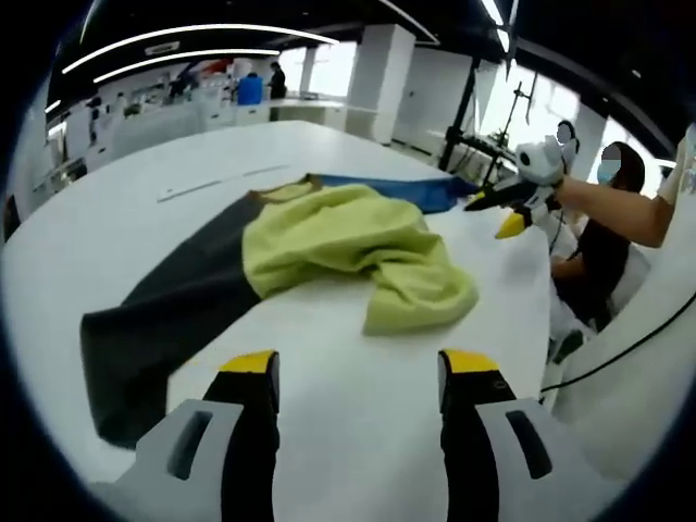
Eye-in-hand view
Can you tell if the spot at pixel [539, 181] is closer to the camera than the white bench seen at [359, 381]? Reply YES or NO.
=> NO
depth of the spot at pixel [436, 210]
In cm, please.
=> 41.5
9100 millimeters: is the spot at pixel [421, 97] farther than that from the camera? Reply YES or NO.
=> NO
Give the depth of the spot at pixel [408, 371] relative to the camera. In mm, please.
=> 171
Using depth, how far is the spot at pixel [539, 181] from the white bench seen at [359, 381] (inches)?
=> 14.6
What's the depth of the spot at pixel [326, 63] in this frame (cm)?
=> 396.1
